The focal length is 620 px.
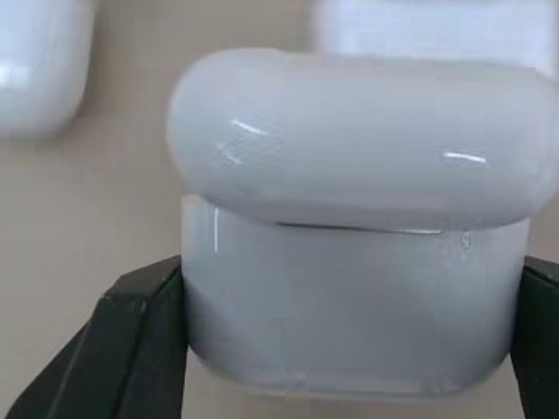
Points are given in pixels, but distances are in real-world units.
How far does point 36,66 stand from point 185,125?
0.07 meters

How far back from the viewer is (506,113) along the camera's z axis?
6.9cm

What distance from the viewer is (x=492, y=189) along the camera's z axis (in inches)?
2.72

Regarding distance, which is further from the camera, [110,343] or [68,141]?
[68,141]

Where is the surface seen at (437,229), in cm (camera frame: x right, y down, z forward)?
(1.9, 0.2, 7.6)

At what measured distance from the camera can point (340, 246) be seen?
0.269 feet

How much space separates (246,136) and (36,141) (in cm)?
8.2

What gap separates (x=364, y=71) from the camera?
0.07 metres

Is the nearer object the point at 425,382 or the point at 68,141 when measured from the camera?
the point at 425,382

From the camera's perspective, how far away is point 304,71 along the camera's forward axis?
0.07 m

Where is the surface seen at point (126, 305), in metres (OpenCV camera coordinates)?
(-0.020, 0.012, 0.078)

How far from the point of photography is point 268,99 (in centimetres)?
7.1

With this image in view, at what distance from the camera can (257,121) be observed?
0.07 m

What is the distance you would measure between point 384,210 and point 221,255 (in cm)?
2.5

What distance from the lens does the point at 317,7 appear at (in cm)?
12.4

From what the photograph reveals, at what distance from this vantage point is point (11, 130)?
12.6 centimetres

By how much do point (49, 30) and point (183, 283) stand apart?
0.06 meters

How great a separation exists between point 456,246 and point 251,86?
0.111 feet

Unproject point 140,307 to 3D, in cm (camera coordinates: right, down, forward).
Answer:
(-1.8, 1.2, 7.8)

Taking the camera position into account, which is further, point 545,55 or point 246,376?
point 545,55

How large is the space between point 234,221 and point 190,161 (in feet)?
0.04
